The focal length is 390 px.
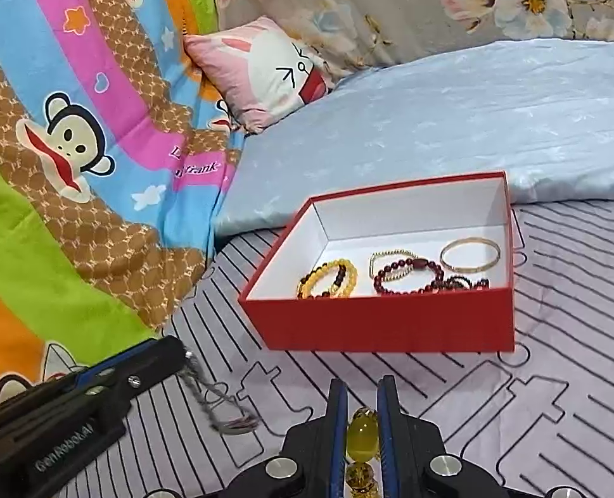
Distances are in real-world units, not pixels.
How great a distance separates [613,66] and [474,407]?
88.8cm

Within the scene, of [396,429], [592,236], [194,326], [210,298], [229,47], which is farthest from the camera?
[229,47]

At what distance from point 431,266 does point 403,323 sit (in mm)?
109

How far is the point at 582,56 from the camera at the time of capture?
0.72 meters

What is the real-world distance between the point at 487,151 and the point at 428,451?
476mm

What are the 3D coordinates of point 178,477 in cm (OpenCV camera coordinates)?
(-11.7, 18.9, 28.2)

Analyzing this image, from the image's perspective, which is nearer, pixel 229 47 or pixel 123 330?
pixel 123 330

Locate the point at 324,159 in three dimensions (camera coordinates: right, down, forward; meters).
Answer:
(0.027, -0.147, 0.636)

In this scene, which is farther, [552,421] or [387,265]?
[387,265]

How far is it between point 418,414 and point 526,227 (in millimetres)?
240

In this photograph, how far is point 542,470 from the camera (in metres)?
0.18

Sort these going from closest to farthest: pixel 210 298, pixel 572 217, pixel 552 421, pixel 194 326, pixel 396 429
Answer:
pixel 396 429, pixel 552 421, pixel 572 217, pixel 194 326, pixel 210 298

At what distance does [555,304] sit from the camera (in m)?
0.27

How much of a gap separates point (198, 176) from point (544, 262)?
59.5 centimetres

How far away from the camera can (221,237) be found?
0.61 metres

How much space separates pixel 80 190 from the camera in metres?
0.54

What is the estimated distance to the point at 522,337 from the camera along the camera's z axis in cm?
26.5

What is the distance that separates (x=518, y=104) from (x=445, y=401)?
22.56 inches

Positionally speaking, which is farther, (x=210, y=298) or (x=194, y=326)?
(x=210, y=298)

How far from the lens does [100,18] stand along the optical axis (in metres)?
0.64

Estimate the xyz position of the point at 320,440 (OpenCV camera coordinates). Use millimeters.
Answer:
(2, 46, 86)

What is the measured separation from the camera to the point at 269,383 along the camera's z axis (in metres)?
0.34

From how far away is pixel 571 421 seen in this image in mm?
192
